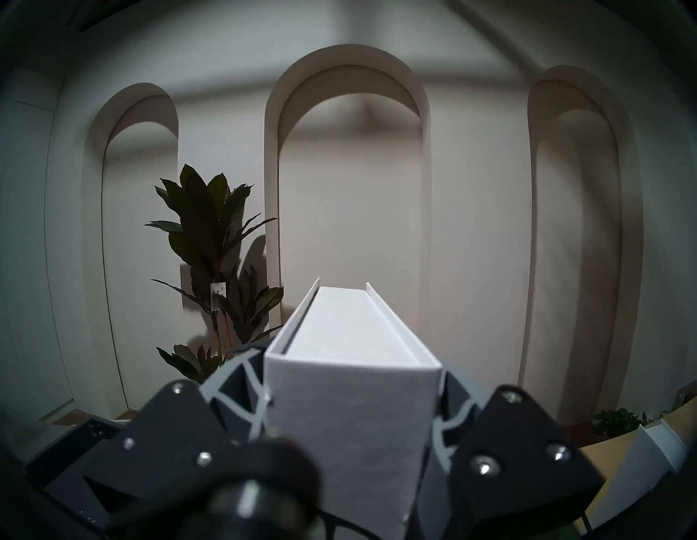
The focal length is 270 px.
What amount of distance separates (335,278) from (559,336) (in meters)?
1.369

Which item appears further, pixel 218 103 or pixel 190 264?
pixel 218 103

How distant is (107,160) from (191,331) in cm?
133.2

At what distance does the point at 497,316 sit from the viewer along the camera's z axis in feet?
4.086

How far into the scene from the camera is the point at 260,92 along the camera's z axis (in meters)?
1.213

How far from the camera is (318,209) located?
1447 millimetres

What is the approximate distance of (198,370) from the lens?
1.182 metres

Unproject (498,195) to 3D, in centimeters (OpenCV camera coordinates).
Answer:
(72.4, -35.1, 118.4)

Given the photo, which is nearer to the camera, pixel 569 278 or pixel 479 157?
pixel 479 157

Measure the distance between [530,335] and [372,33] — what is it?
5.989ft

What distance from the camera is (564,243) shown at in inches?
53.05

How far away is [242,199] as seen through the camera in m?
1.068

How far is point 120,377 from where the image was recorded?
5.507 feet

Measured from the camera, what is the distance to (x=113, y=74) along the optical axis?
125.4 cm

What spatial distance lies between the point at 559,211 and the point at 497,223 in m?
0.516

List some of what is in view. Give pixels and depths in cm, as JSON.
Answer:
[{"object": "taller white book", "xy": [347, 395], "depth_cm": 7.8}]

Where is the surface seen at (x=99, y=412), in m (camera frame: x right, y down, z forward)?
(-1.789, 1.036, 1.535)

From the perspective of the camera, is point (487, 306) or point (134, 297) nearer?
point (487, 306)
